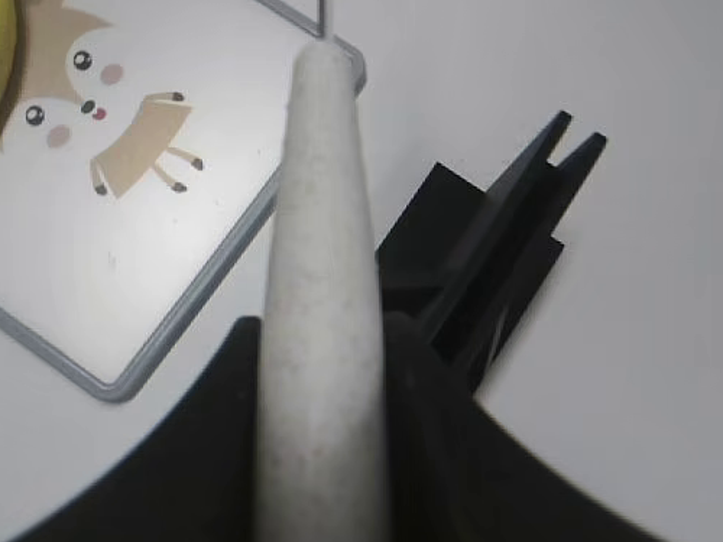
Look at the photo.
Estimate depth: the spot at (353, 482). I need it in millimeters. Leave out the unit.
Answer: 92
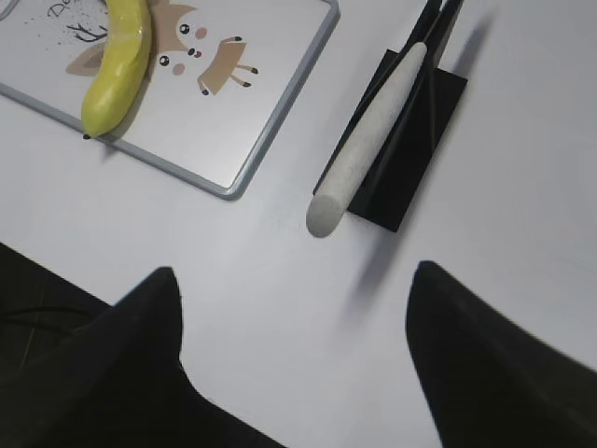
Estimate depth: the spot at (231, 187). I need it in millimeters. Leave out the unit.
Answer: 393
